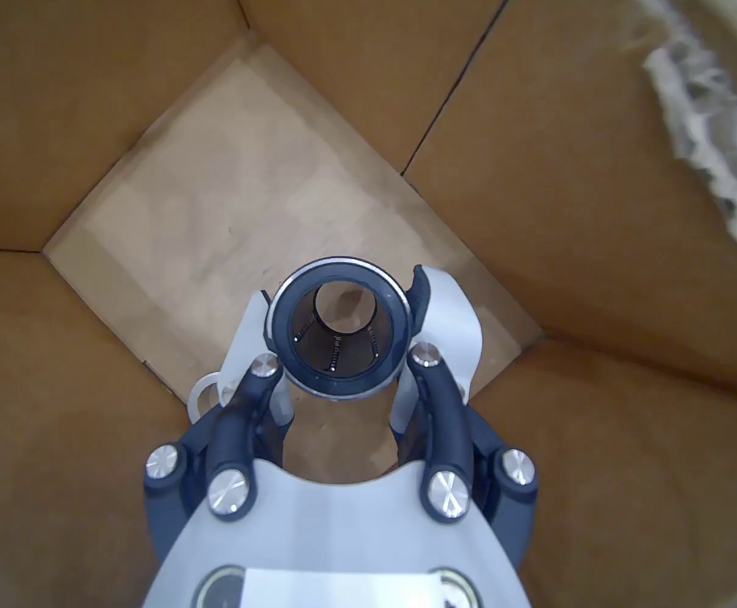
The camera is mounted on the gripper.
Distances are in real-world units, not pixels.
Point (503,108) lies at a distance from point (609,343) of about 12.7 cm.
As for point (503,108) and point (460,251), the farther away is point (460,251).
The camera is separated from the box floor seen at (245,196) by 18.4 cm.
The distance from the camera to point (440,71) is 10.8 cm.
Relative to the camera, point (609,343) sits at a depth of 15.2 cm.
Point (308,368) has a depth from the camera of 10.2 cm.
